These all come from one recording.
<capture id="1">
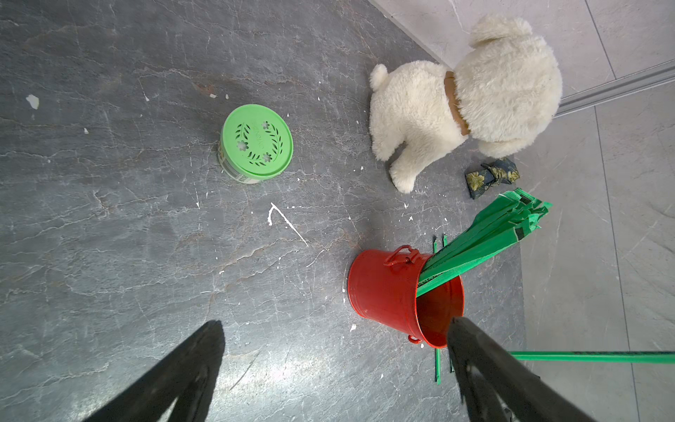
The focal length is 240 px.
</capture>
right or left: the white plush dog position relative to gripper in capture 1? right
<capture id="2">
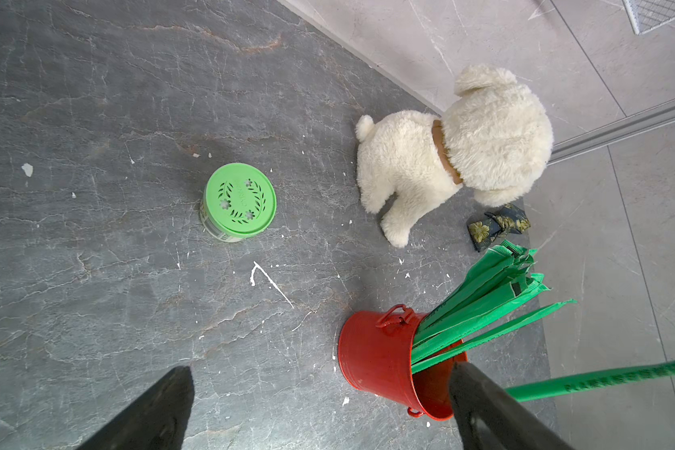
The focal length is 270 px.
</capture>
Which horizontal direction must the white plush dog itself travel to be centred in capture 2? left
